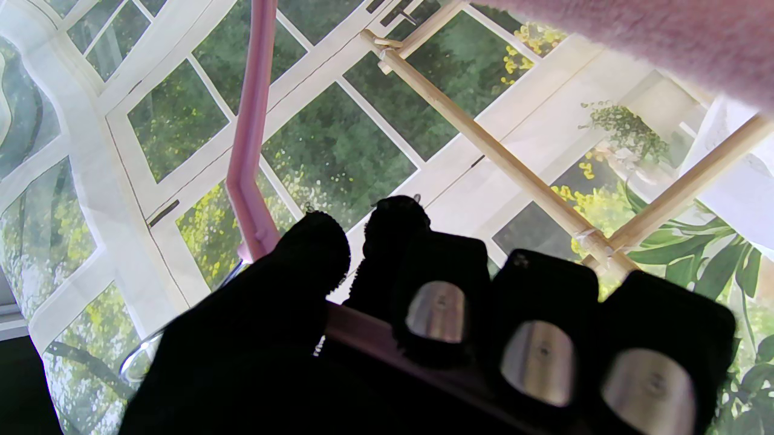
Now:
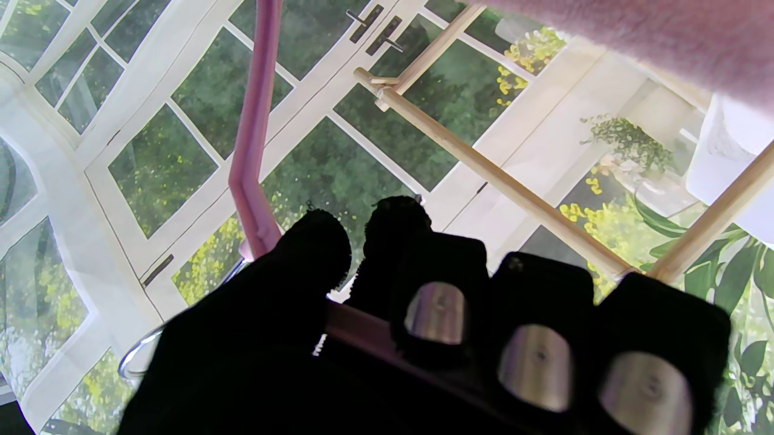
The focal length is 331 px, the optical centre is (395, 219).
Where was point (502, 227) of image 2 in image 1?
[493, 201]
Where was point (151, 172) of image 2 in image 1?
[166, 122]
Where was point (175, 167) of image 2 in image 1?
[189, 119]
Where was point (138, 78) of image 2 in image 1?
[162, 32]
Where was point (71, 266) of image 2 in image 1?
[84, 203]
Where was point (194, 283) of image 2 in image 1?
[195, 228]
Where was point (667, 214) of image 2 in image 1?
hidden
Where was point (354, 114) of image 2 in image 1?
[361, 81]
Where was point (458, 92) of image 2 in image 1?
[464, 67]
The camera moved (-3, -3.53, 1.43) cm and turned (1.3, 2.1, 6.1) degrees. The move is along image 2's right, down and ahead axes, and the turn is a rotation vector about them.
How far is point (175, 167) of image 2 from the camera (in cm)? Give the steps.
In image 1: (189, 119)
Lens distortion: small
With the camera's turn undone = (189, 119) rotated by (-1.3, -2.1, -6.1) degrees = (164, 148)
Disparity in y = 148 − 167 = -19 px
Pixels from centre = 148 − 219 = -71 px
Depth = (focal length × move down − pixels from centre × move ahead) ÷ disparity = (331 × (-3.53) − (-71) × 1.43) ÷ (-19) = (-1168.43 − (-101.53)) ÷ (-19) = -1066.9 ÷ (-19) = 56.2 cm
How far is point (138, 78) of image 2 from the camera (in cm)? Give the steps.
In image 1: (162, 32)
Lens distortion: small
With the camera's turn undone = (162, 32) rotated by (-1.3, -2.1, -6.1) degrees = (128, 63)
Disparity in y = 63 − 78 = -15 px
Pixels from centre = 63 − 219 = -156 px
Depth = (focal length × move down − pixels from centre × move ahead) ÷ disparity = (331 × (-3.53) − (-156) × 1.43) ÷ (-15) = (-1168.43 − (-223.08)) ÷ (-15) = -945.35 ÷ (-15) = 63.0 cm
